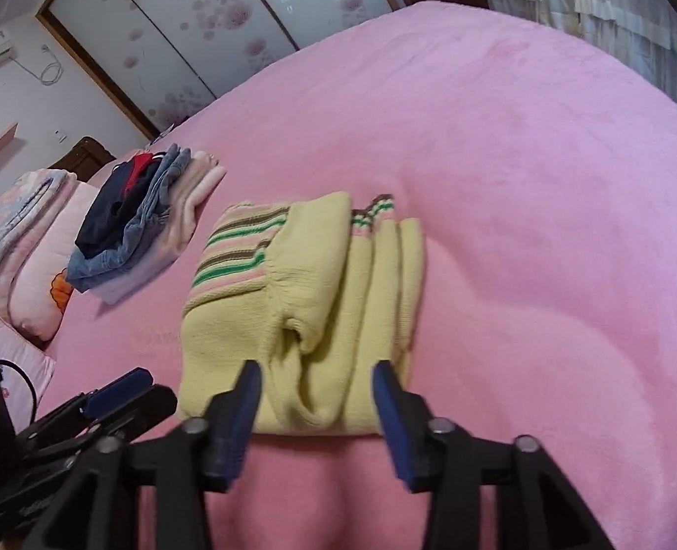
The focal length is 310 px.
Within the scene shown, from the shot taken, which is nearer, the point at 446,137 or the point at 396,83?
the point at 446,137

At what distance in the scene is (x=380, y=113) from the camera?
37.9cm

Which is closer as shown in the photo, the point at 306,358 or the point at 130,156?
the point at 306,358

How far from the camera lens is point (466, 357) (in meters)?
0.164

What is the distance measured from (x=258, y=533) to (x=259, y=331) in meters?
0.142

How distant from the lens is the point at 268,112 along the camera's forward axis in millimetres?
637

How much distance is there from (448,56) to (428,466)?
593 millimetres

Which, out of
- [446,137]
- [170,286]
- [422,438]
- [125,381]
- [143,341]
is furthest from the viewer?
[170,286]

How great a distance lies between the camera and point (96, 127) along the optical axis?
4.841 feet

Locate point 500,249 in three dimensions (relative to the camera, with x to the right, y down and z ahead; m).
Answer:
(0.115, -0.019, 0.192)

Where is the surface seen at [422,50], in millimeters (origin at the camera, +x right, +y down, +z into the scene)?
(181, -460, 478)

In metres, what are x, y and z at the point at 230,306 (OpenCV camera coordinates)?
(-0.073, 0.021, 0.196)

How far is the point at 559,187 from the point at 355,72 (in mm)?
540

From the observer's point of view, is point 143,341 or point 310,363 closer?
point 310,363

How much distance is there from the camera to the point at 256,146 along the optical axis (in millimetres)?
525

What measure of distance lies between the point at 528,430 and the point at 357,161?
0.311 m

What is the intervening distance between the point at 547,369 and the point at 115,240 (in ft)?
1.802

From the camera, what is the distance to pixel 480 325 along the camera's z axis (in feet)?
0.562

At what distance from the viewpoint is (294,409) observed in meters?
0.154

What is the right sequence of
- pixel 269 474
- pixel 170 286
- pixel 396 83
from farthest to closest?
pixel 396 83 > pixel 170 286 > pixel 269 474

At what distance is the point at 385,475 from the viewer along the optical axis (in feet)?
0.464

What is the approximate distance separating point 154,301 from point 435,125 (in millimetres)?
434

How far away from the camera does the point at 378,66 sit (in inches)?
20.45
